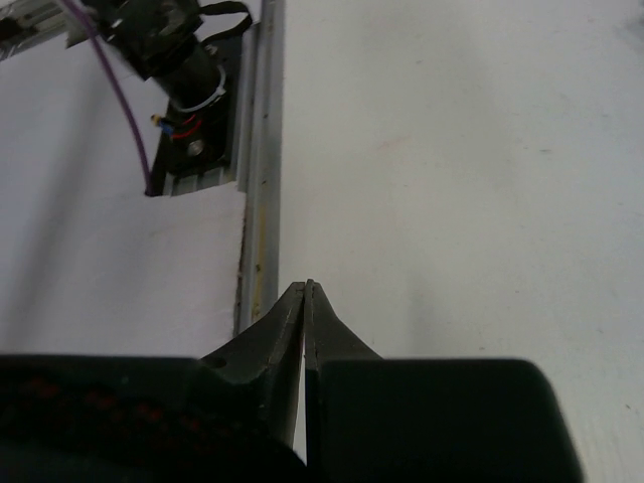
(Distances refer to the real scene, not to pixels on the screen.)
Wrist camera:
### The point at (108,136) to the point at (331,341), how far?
Estimated: 509 millimetres.

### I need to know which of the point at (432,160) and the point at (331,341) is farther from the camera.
The point at (432,160) is deeper.

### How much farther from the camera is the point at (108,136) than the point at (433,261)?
Roughly 223 millimetres.

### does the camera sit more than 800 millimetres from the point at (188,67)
No

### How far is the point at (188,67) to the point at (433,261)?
Somewhere around 291 millimetres.

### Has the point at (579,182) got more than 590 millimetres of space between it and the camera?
No

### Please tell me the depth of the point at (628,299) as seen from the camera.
216 millimetres from the camera.

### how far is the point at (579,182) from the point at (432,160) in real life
They're about 98 millimetres apart.

